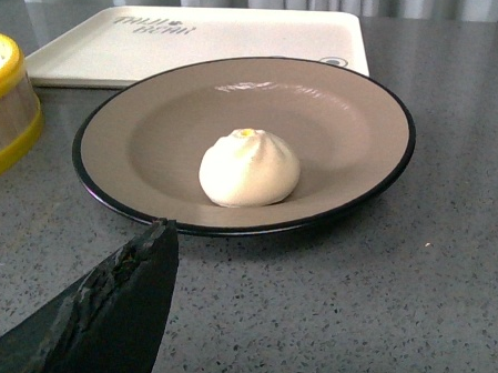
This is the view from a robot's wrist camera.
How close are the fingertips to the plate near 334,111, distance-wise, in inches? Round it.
10 inches
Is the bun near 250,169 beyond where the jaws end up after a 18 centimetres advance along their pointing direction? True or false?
false
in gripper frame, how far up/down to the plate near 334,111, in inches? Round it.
4 inches down
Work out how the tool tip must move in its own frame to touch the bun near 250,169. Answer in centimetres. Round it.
4 centimetres left, 7 centimetres down, 12 centimetres forward
